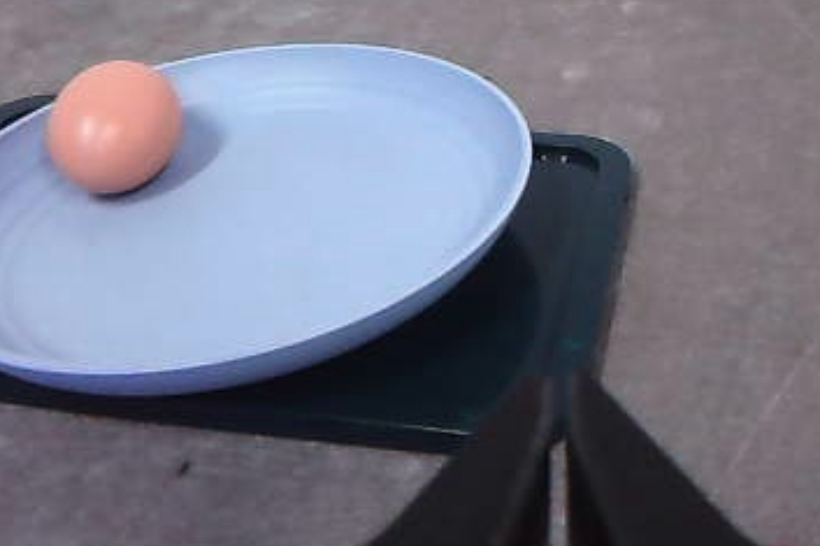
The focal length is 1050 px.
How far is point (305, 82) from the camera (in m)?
0.431
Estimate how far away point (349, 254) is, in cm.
34.8
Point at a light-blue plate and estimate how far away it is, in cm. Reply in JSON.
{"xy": [340, 177], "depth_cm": 38.9}
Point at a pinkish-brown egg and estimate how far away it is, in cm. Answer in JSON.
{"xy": [112, 131], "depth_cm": 36.4}
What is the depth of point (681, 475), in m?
0.097
